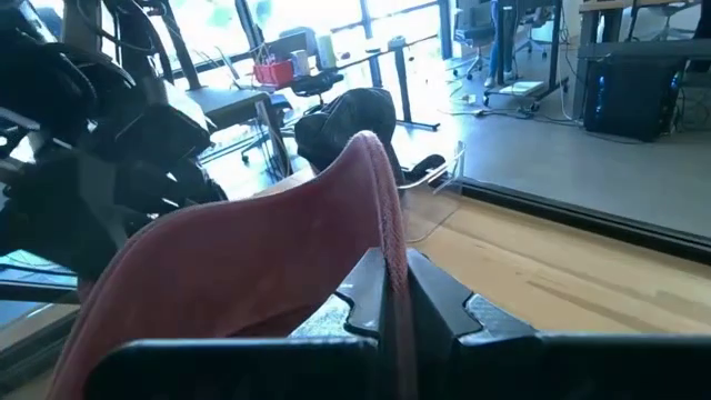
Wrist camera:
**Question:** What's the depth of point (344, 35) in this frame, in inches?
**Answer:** 165.6 inches

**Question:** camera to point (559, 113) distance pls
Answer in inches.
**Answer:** 128.0 inches

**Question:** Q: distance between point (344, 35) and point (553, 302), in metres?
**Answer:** 4.340 metres

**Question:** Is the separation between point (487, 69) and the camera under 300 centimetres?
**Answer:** No

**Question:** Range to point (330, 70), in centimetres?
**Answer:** 257.5 centimetres

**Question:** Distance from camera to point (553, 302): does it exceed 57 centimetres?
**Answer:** No

